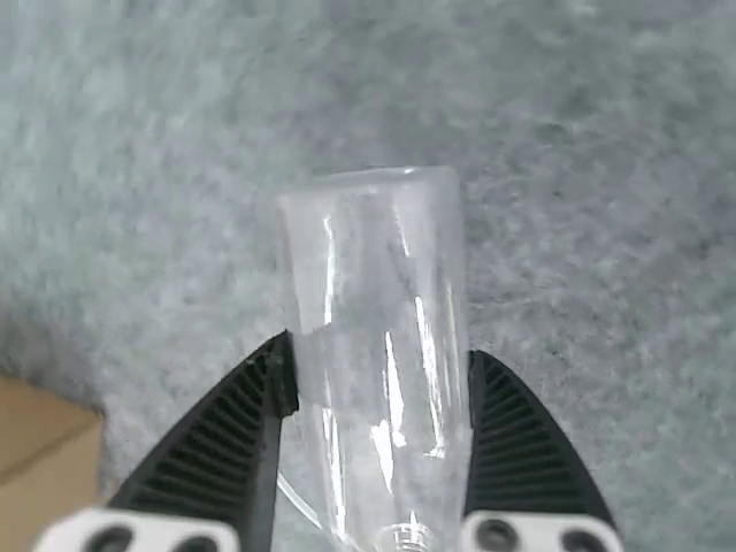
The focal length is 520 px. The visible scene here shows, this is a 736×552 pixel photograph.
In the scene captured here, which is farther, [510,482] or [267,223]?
[267,223]

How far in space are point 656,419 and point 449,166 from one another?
9.6cm

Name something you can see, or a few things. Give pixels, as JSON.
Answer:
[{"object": "clear uncapped bottle", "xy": [375, 288]}]

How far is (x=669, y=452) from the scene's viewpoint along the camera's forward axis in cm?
15.5

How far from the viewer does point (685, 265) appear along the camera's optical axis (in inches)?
5.52

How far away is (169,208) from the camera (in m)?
0.180

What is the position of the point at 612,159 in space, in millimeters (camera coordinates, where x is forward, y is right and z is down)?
(138, 65, -30)

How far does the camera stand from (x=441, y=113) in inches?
5.76

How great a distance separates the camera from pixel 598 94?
0.439ft

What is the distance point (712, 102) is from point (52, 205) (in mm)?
210

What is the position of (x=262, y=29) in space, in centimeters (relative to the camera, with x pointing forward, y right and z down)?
(15.4, -2.9, -7.2)

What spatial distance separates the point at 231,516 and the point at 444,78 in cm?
11.8

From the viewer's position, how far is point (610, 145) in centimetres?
13.7

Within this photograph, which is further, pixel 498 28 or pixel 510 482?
pixel 498 28

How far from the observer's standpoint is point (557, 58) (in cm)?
13.4

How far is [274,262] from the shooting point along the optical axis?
0.175 meters

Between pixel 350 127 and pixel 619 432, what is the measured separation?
0.401ft
